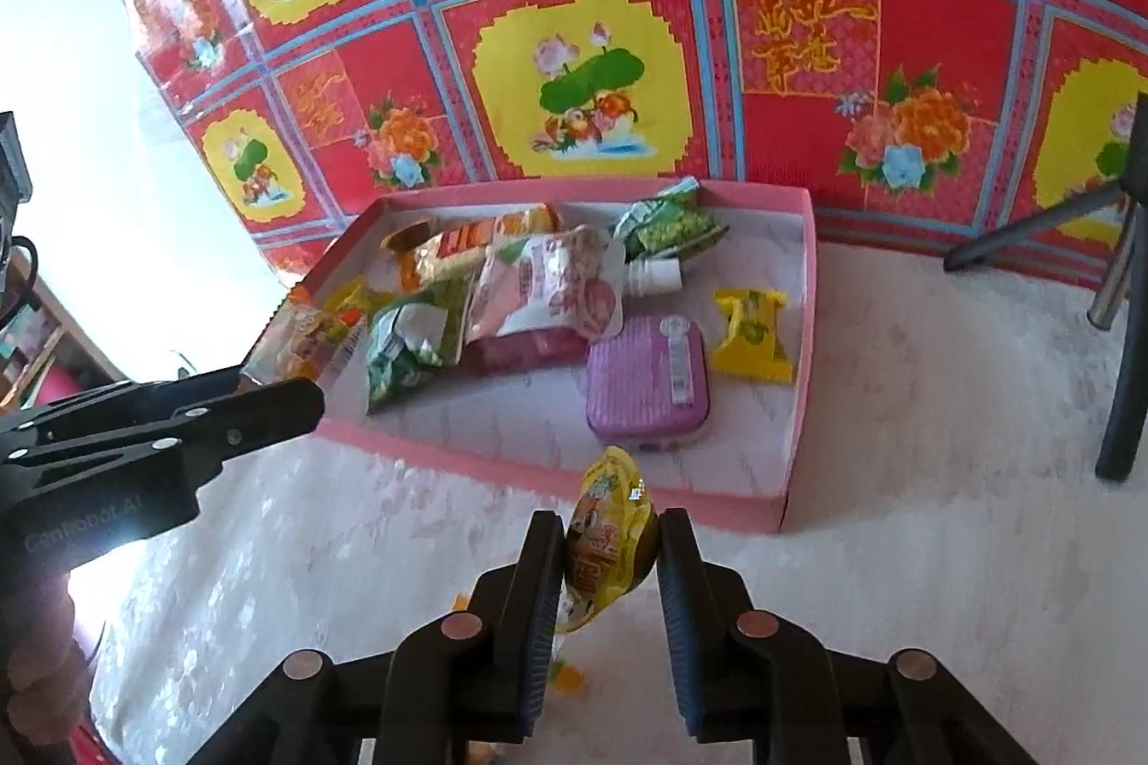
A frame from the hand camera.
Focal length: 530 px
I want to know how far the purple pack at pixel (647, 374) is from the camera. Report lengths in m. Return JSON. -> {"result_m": 0.200}
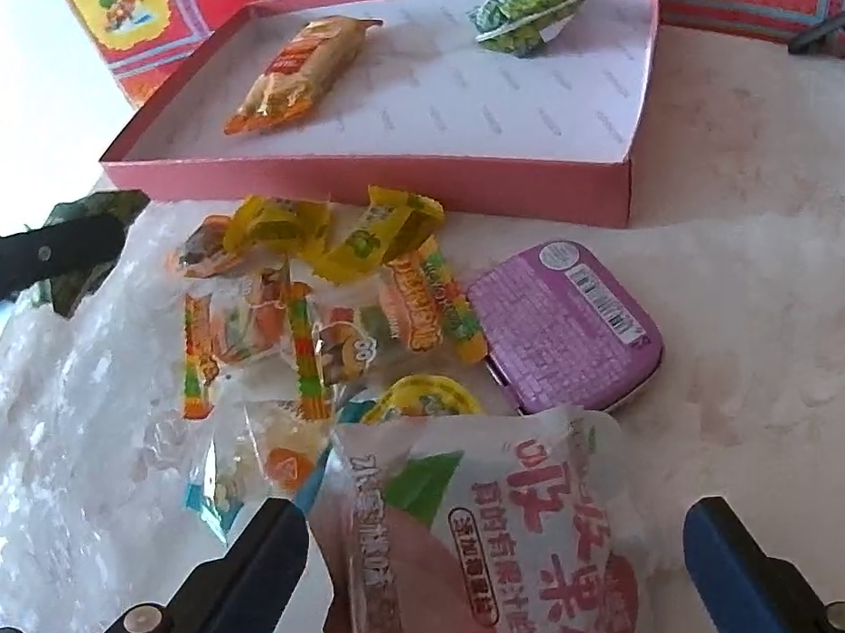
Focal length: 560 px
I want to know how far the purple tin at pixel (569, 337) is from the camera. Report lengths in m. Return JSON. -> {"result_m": 0.158}
